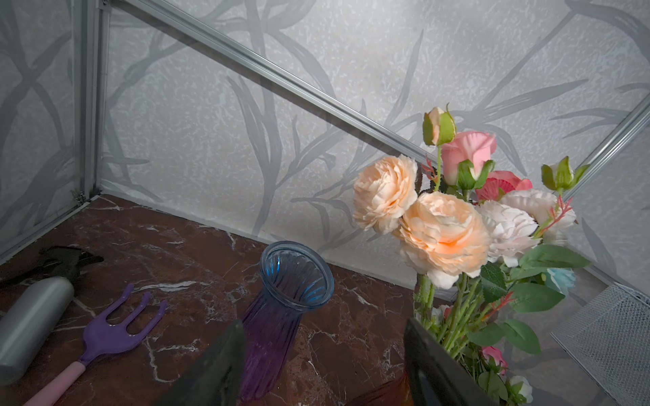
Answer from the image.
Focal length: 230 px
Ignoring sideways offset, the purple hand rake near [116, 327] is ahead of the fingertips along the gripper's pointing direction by 15.9 cm.
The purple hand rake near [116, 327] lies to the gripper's left.
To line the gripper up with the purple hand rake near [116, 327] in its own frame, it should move 30.6 cm to the left and 21.9 cm down.
